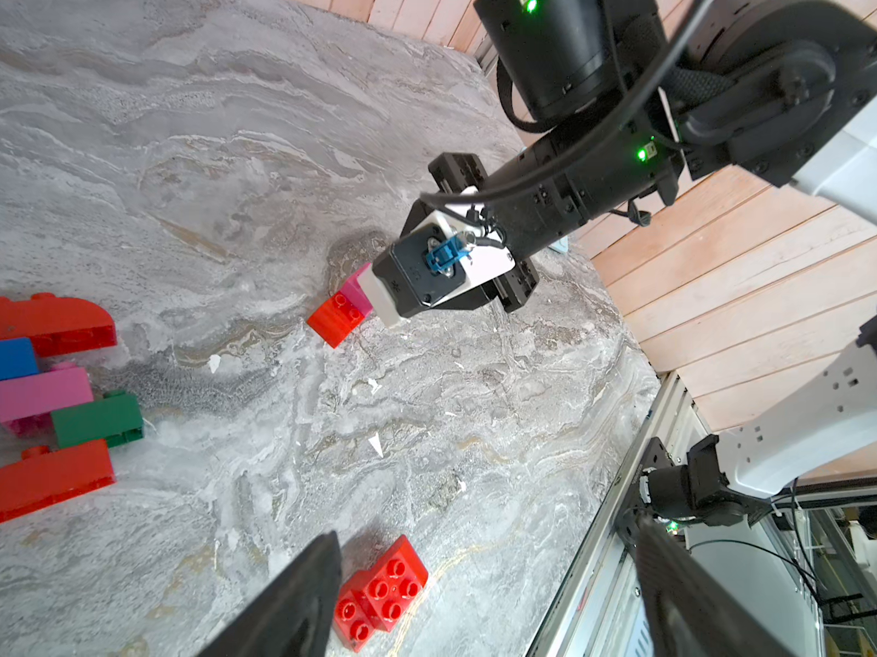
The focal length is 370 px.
Prompt: Is the dark green brick at (106, 418) left or right of the robot hand?
Response: left

